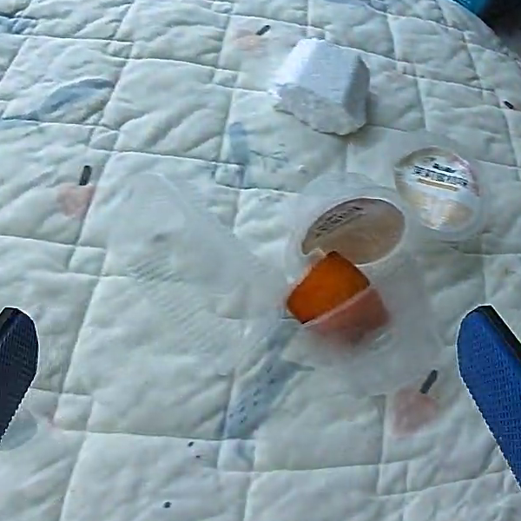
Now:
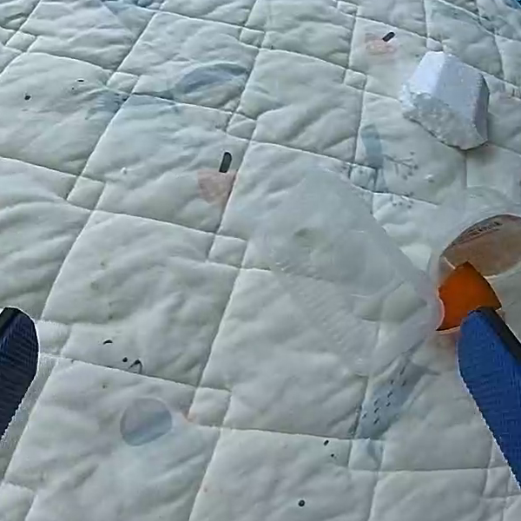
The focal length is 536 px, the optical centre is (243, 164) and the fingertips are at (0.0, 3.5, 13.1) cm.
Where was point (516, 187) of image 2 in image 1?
[390, 167]
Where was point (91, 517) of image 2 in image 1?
out of view
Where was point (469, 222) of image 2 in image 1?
[318, 211]
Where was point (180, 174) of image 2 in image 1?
[40, 191]
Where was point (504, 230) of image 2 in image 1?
[368, 215]
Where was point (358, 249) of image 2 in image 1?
[213, 248]
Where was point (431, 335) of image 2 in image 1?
[300, 330]
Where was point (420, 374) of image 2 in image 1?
[291, 371]
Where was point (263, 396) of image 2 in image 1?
[122, 400]
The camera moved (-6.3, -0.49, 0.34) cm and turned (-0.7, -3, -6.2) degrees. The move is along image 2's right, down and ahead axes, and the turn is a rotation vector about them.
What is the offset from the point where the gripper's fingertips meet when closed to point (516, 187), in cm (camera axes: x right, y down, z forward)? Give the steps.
Same point in image 1: (390, 167)
Lens distortion: too large to triangulate
Depth ≈ 29.9 cm
Right of the camera ≈ 16.8 cm
Down from the camera ≈ 1.4 cm
From the fingertips = (right, down, depth) − fingertips = (16.8, 1.4, 29.9) − (0.0, 3.5, 13.1) = (16.8, -2.1, 16.8) cm
If I closed now, would that point be between the fingertips? no
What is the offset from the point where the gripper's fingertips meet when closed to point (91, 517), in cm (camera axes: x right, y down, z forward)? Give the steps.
Same point in image 1: out of view, so can't triangulate
Depth ≈ 17.6 cm
Right of the camera ≈ -6.1 cm
Down from the camera ≈ 14.3 cm
From the fingertips = (right, down, depth) − fingertips = (-6.1, 14.3, 17.6) − (0.0, 3.5, 13.1) = (-6.1, 10.8, 4.5) cm
If I closed now, would that point be between the fingertips? no
